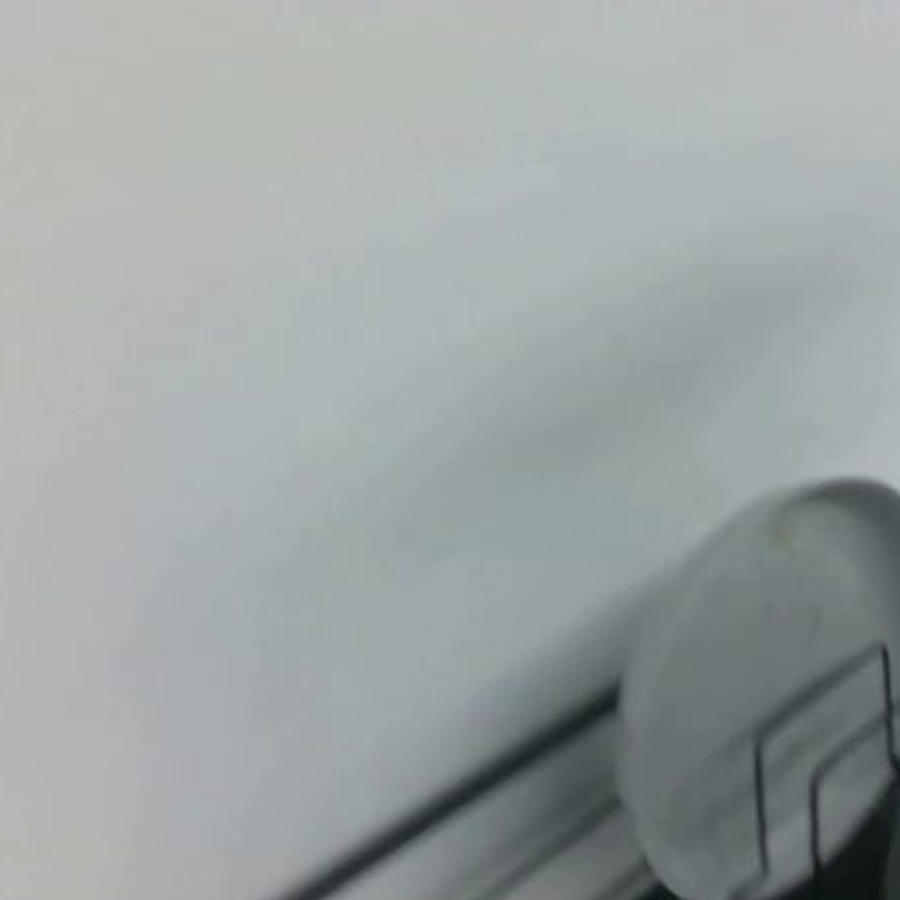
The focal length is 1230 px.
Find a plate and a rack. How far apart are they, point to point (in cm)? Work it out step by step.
Plate: pixel (819, 579), depth ≈ 51.8 cm
Rack: pixel (316, 890), depth ≈ 52.4 cm
Difference across the image ≈ 24.8 cm
Depth difference = 52.4 - 51.8 = 0.6 cm
Distance = sqrt(difference across the image^2 + depth difference^2) = sqrt(24.8^2 + 0.6^2) = 24.8 cm
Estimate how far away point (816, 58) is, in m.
0.547
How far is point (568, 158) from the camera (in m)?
0.482
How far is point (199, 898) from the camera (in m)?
0.492
